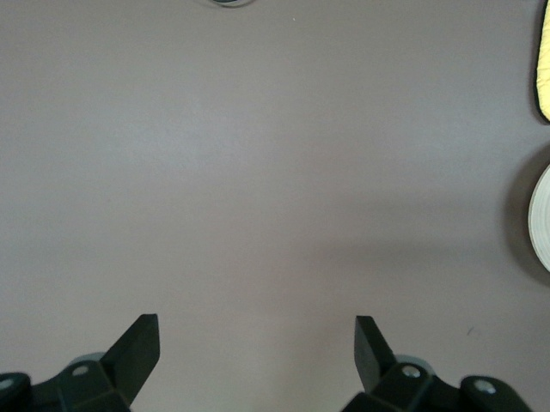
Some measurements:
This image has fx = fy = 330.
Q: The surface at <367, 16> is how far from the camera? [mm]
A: 589 mm
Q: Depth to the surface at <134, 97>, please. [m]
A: 0.623 m
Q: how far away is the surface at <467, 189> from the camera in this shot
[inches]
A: 24.4 in
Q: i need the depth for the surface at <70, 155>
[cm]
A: 64.1 cm
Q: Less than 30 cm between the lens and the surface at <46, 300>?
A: No
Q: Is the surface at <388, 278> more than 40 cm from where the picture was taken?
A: Yes
